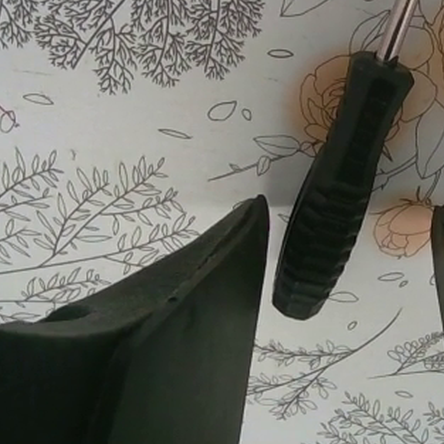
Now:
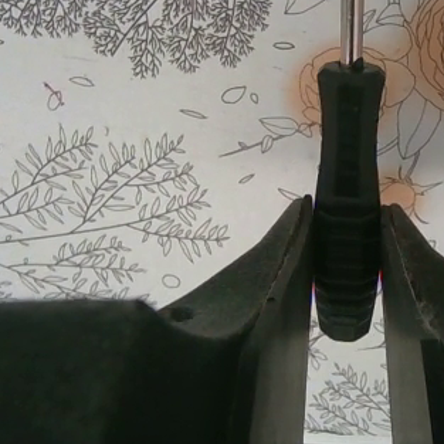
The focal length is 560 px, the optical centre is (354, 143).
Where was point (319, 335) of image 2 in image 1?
[328, 364]
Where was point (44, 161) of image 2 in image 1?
[1, 189]
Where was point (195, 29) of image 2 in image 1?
[172, 35]
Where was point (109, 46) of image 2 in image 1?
[69, 57]
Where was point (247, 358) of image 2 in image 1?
on the gripper
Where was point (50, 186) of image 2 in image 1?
[10, 217]
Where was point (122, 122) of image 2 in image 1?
[91, 145]
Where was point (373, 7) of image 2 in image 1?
[388, 7]
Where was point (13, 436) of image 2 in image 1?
on the gripper
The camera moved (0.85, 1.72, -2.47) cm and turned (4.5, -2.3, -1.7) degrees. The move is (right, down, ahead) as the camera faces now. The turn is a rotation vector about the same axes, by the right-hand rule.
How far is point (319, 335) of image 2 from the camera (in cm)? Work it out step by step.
Match in image 1: (328, 364)
Lens distortion: small
Without the rotation = (328, 364) rotated by (-4.5, 2.3, 1.7) degrees = (343, 416)
Shift in y = 416 − 335 = 81 px
Pixels from centre = 416 − 143 = 273 px
Depth = (focal length × move down − pixels from centre × move ahead) ÷ shift = (560 × 1.72 − 273 × (-2.47)) ÷ 81 = (963.2 − (-674.31)) ÷ 81 = 1637.51 ÷ 81 = 20.2 cm
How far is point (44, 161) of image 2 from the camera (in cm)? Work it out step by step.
Match in image 1: (1, 189)
Lens distortion: small
Without the rotation = (1, 189) rotated by (-4.5, 2.3, 1.7) degrees = (27, 222)
Shift in y = 222 − 161 = 61 px
Pixels from centre = 222 − 143 = 79 px
Depth = (focal length × move down − pixels from centre × move ahead) ÷ shift = (560 × 1.72 − 79 × (-2.47)) ÷ 61 = (963.2 − (-195.13)) ÷ 61 = 1158.33 ÷ 61 = 19.0 cm
